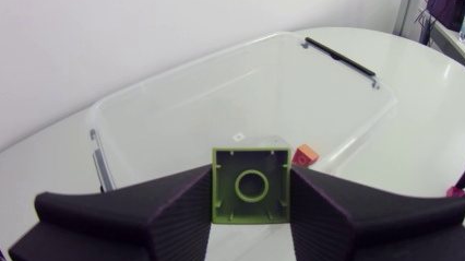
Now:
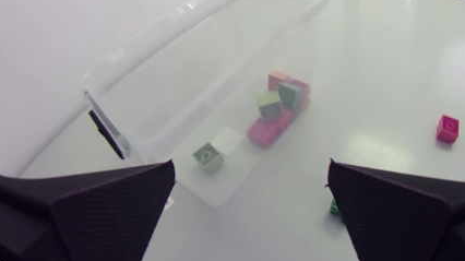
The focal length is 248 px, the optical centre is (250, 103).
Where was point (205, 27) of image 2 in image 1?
[246, 80]
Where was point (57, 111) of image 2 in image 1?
[60, 99]
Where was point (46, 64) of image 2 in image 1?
[60, 47]
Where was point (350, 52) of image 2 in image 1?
[384, 140]
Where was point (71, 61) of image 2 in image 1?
[88, 52]
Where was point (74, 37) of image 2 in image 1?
[98, 28]
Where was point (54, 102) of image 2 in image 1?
[59, 88]
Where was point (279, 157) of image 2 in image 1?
[283, 244]
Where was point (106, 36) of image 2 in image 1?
[133, 36]
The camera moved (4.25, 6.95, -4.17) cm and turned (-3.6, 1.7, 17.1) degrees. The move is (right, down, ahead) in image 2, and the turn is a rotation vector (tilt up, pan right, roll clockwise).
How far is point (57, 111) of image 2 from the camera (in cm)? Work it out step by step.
In image 1: (60, 99)
Lens distortion: too large to triangulate
Depth by eye ≈ 46.4 cm
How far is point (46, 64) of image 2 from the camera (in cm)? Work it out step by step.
In image 1: (60, 47)
Lens distortion: too large to triangulate
Depth by eye ≈ 40.8 cm
